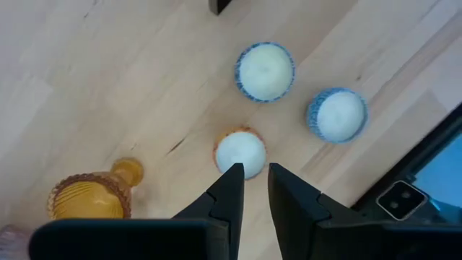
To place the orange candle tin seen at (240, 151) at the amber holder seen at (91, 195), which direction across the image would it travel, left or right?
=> left
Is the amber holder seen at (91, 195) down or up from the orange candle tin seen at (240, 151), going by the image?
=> down
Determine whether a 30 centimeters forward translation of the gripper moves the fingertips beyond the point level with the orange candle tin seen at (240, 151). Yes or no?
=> yes
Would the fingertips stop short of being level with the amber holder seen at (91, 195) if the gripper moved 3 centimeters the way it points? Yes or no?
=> yes
